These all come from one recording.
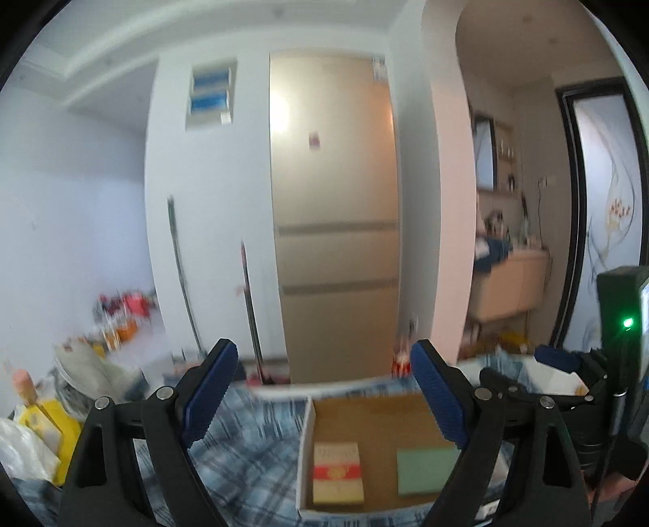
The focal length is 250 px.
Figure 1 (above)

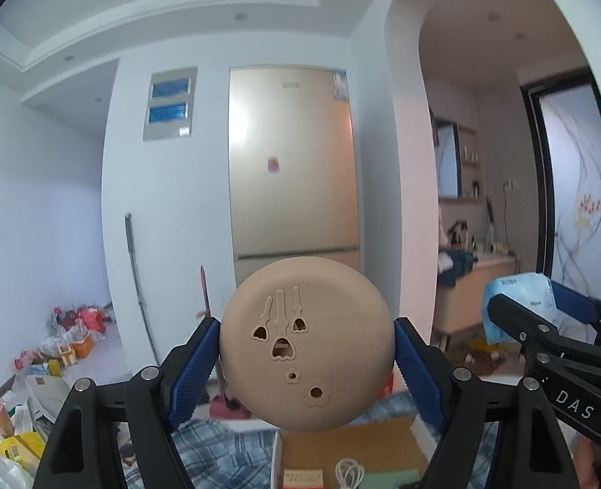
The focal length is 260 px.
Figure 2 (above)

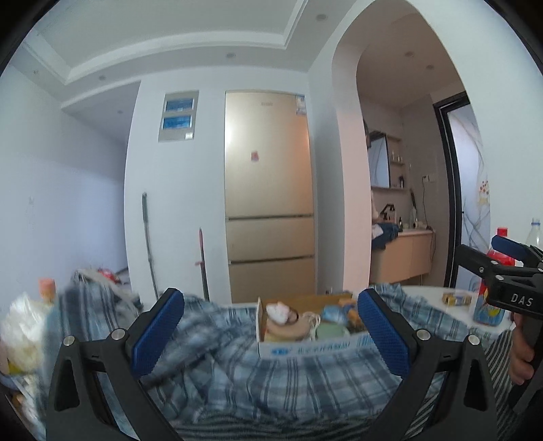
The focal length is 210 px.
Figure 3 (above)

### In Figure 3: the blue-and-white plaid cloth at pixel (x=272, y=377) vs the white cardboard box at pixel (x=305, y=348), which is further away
the white cardboard box

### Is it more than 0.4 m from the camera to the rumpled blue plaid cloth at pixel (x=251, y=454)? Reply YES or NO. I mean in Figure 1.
NO

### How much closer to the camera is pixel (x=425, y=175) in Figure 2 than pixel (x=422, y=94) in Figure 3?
0.287 m

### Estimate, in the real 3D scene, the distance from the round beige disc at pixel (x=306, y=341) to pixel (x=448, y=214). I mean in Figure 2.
roughly 1.974 m

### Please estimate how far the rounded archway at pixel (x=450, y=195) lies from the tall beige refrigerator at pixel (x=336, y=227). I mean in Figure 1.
roughly 0.618 m

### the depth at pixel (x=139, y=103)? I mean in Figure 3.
roughly 1.424 m

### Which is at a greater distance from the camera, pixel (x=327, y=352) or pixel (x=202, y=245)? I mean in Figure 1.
pixel (x=202, y=245)

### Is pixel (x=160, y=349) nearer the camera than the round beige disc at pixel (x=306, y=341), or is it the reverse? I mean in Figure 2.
the round beige disc at pixel (x=306, y=341)

